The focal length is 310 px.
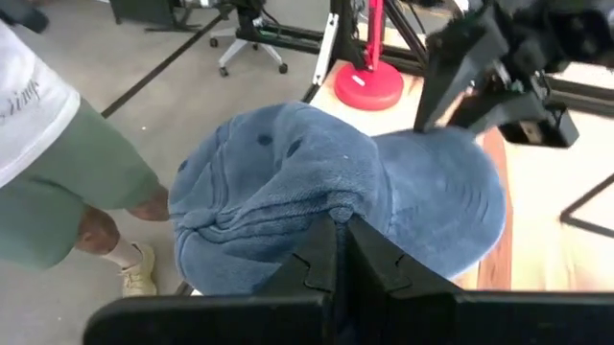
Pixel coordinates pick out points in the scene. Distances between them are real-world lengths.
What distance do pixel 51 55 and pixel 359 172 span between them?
3.424 m

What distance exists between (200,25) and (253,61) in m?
0.808

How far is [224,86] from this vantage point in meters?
2.178

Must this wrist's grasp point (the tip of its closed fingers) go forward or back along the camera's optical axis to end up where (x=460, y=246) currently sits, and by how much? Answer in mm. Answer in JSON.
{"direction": "forward", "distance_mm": 39}

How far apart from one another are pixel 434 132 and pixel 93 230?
1120 millimetres

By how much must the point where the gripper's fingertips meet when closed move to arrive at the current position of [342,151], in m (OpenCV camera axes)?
(0.001, -0.026, 0.009)

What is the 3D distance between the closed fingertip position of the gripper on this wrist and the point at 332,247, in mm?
32

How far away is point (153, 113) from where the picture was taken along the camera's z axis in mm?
2036

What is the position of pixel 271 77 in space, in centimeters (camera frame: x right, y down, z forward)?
(-29.9, -68.6, 223.1)

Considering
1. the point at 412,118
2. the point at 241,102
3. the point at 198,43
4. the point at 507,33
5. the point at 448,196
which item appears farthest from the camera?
the point at 198,43

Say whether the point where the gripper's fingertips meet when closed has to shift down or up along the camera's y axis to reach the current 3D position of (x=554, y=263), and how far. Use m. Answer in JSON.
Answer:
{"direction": "down", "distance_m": 0.113}

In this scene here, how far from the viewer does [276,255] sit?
0.352 ft

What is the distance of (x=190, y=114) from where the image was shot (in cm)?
201.3

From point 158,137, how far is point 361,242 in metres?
2.063

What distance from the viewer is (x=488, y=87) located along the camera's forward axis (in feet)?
0.834

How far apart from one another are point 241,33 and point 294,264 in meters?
0.880

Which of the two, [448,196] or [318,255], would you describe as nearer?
[318,255]

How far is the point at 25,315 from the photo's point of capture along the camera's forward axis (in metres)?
1.298

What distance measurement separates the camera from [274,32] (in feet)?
2.727

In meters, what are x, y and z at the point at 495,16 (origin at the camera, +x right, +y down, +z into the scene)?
(0.122, -0.104, 0.205)

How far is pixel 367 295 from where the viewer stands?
0.071 meters

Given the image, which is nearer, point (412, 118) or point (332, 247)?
point (332, 247)

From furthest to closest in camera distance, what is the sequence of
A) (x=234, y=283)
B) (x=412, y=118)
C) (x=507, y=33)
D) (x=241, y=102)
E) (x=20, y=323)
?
(x=241, y=102)
(x=20, y=323)
(x=412, y=118)
(x=507, y=33)
(x=234, y=283)

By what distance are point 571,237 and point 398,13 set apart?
20.07 inches

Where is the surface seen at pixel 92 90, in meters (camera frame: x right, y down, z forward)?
(-1.607, -0.598, 2.239)

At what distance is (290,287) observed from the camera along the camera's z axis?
5.9 centimetres

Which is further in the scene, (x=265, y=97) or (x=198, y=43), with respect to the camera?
(x=198, y=43)
